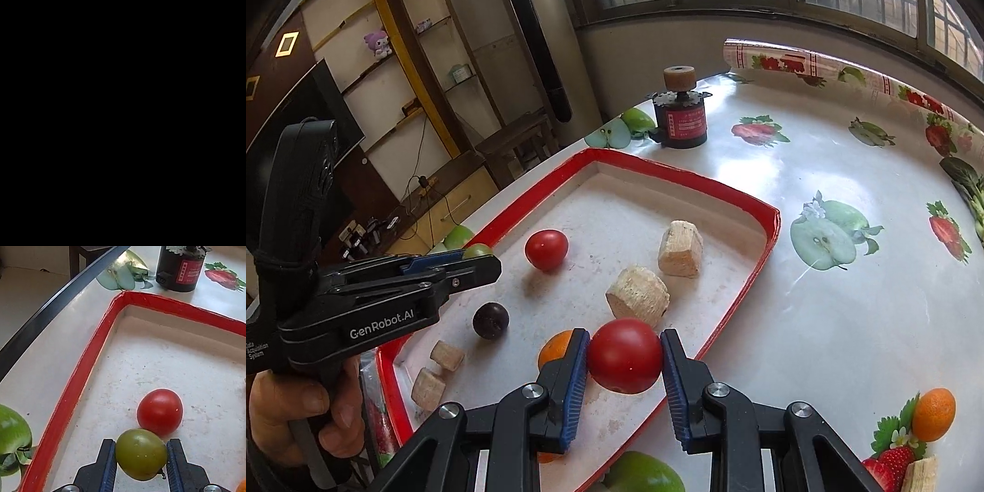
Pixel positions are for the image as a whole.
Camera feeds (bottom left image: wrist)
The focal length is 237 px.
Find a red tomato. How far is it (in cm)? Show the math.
Position in the image: (160, 412)
Edge pixels: (141, 400), (181, 421)
Size in pixels = √((181 − 141)² + (421 − 400)²) = 45 px
Physical size ≈ 3.1 cm
Distance from the camera = focal length × physical size ÷ size in pixels = 237 × 3.1 ÷ 45 = 16.3 cm
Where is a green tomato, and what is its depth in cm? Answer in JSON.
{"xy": [141, 454], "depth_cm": 11.0}
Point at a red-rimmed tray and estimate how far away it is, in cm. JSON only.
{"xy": [83, 371], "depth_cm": 16.7}
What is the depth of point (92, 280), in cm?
23.7
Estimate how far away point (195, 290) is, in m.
0.30
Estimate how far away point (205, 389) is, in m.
0.20
